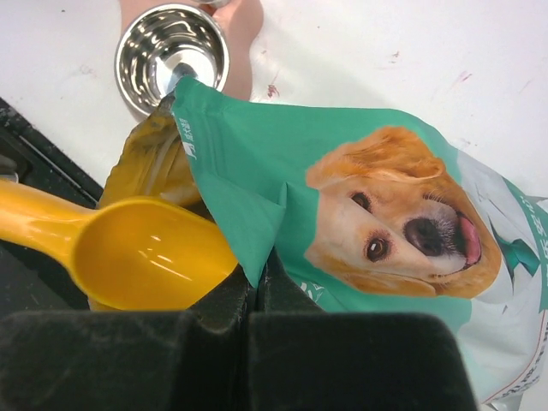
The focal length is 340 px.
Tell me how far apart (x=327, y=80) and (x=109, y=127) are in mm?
286

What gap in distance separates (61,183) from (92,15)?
8.88 inches

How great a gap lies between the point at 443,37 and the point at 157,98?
1.141 ft

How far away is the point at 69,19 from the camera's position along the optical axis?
0.441 meters

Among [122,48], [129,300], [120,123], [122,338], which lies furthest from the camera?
[120,123]

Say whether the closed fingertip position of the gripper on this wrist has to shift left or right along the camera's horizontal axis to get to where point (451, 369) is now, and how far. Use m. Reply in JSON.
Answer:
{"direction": "right", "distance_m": 0.022}

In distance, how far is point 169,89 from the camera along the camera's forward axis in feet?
1.346

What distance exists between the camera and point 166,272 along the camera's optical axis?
6.95 inches

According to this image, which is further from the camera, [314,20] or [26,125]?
[26,125]

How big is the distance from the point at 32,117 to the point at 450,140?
1.759 ft

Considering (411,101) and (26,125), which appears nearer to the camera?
(411,101)

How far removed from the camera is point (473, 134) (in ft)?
1.261

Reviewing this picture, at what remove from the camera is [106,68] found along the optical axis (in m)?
0.436

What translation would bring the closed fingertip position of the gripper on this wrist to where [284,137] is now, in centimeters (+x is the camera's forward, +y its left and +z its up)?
(3.2, -1.0, 5.7)

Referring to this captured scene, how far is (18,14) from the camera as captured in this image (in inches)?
17.72

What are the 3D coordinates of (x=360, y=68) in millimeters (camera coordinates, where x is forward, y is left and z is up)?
(399, -100, 166)

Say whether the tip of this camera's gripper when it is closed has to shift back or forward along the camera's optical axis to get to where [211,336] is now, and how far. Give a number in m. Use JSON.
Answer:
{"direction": "back", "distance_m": 0.106}

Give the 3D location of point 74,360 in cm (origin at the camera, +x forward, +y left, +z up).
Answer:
(3.1, 1.9, -1.4)

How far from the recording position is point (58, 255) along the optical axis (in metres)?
0.154

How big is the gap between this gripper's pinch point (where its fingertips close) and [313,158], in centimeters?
6.4

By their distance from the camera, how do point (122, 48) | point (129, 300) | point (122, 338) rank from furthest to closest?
point (122, 48), point (129, 300), point (122, 338)

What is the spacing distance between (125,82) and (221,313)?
384 millimetres

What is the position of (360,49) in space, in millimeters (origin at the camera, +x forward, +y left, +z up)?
(399, -100, 189)

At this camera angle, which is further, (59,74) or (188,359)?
(59,74)

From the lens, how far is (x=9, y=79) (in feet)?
1.482

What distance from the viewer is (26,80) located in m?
0.449

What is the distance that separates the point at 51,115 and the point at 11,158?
0.082 m
